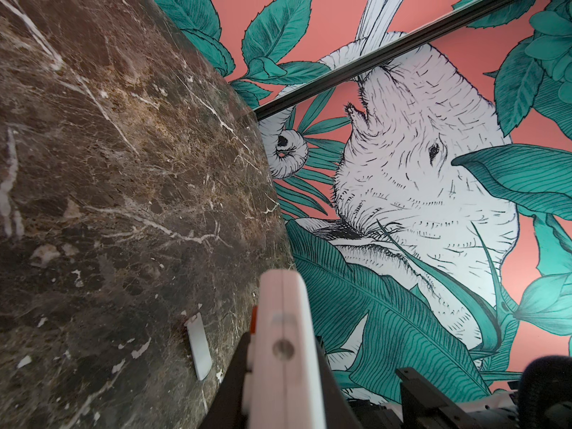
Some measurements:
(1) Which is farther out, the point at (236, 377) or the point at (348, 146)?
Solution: The point at (348, 146)
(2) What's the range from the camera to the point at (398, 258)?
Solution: 72.6cm
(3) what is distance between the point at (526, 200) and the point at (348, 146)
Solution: 47.3cm
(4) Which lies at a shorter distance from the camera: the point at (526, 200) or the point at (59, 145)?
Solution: The point at (59, 145)
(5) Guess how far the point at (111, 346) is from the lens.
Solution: 18.2cm
